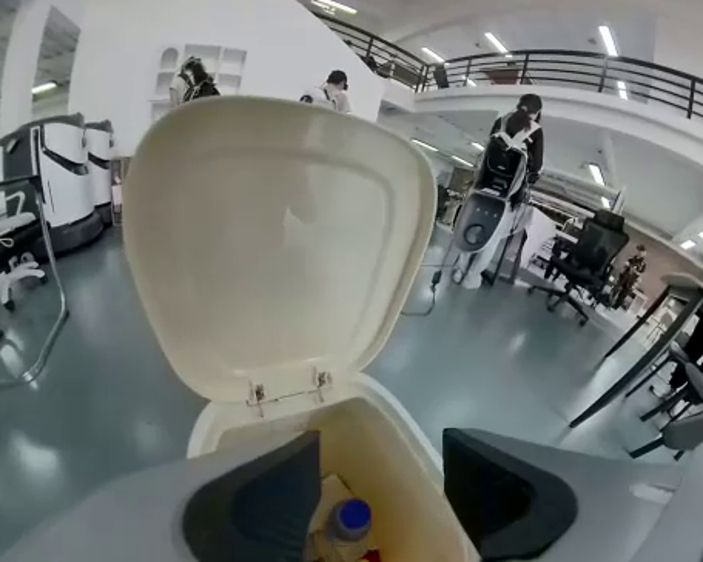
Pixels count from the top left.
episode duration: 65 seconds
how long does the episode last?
65 seconds
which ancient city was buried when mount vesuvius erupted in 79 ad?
pompeii was buried by the eruption, along with nearby herculaneum.
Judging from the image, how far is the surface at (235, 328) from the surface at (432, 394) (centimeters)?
Approx. 73.9 centimetres
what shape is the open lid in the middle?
it's roughly a square with rounded corners, narrowing towards the hinge.
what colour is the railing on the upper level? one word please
black
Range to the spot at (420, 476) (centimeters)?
Approx. 17.5 centimetres
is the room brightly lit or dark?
it's brightly lit, with strip lights on the ceilings.
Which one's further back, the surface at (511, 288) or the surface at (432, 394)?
The surface at (511, 288)
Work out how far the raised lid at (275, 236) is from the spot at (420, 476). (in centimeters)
Approx. 26.2 centimetres
